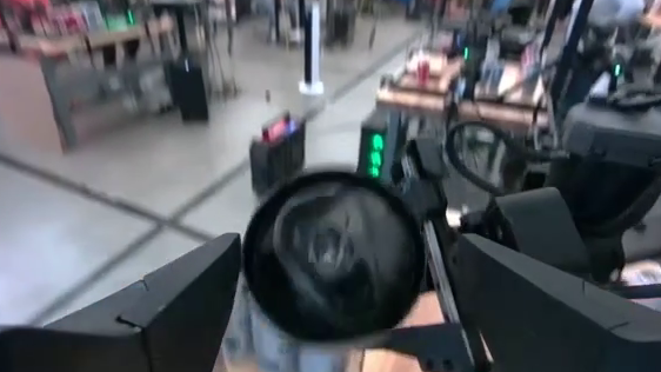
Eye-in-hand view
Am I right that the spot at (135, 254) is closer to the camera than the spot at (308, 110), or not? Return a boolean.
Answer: true
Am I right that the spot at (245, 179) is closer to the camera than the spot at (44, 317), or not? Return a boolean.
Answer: false
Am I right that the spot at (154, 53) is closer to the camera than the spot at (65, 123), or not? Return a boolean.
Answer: false
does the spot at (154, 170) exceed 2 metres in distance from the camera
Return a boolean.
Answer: true
